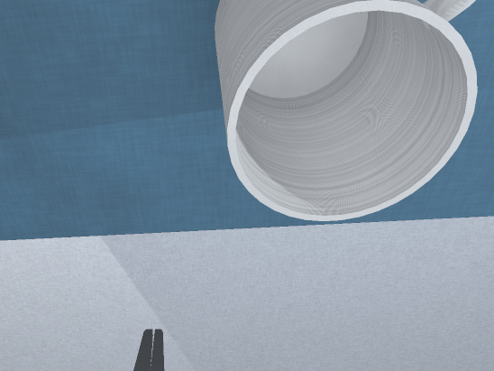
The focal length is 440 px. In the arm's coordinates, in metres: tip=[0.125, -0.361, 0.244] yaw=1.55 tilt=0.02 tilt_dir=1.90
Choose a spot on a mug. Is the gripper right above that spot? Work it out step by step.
Mug: pixel (342, 99)
Going straight down, the gripper lands at: (173, 80)
Error right in the image ≈ 0.092 m
Error up in the image ≈ 0.003 m
Image right, in the arm's axes = (cos(yaw), sin(yaw)) = (cos(1.55), sin(1.55)) = (0.021, 1.000)
Image up, in the arm's axes = (-sin(yaw), cos(yaw)) = (-1.000, 0.021)
Move = error right × image right + error up × image up = 0.092 × (0.021, 1.000) + 0.003 × (-1.000, 0.021) = (-0.001, 0.092) m
Goal = tip + move = (0.125, -0.361) + (-0.001, 0.092) = (0.124, -0.269) m
Distance to move = √((-0.001)² + 0.092²) = 0.092 m
Lined up (within 0.02 m)? 0.092 ≥ 0.02, so no
